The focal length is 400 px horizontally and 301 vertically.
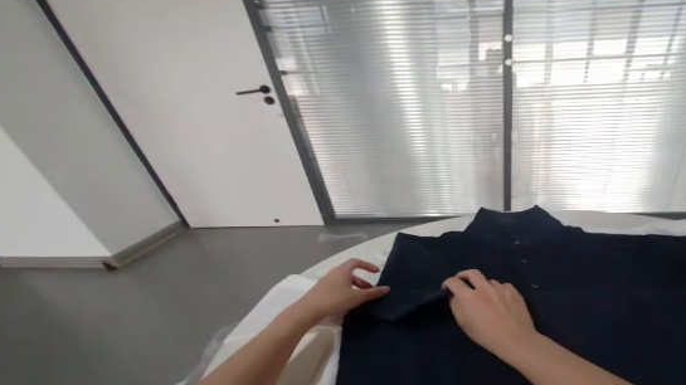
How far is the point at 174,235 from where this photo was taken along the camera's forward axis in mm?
2990

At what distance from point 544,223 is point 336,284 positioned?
384mm

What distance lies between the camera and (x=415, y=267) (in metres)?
0.540

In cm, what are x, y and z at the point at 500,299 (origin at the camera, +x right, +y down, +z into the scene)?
(16.0, 14.6, 38.2)

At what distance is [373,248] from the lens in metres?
0.667

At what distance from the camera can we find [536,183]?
149.98 inches

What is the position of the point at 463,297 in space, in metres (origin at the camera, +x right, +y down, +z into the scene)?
(0.122, 0.145, 0.394)

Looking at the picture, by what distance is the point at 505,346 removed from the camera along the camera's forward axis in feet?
1.096

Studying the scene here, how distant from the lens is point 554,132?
3.842m

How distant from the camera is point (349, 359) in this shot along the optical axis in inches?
15.72

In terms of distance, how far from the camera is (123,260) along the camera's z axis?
2716mm

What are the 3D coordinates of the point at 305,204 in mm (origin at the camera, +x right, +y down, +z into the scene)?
(-204, 102, 2494)

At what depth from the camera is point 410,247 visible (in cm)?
59.4
